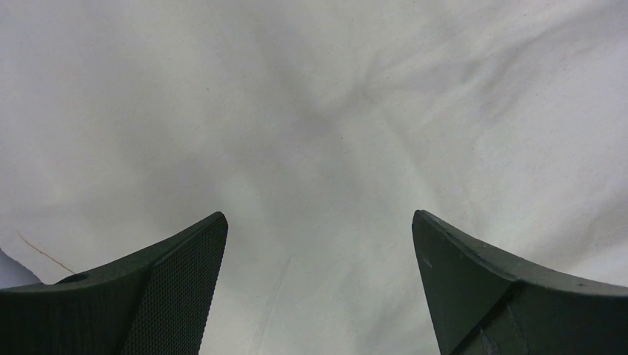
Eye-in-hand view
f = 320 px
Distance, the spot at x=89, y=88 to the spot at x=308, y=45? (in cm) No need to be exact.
Close to 16 cm.
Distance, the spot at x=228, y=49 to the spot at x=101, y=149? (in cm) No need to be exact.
Close to 12 cm.
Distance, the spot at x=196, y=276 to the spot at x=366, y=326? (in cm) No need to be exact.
Close to 18 cm.
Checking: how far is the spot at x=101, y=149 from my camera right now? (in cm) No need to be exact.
About 24 cm from the camera.
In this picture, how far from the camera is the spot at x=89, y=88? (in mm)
Estimated at 232 mm.
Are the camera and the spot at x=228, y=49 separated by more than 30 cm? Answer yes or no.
no
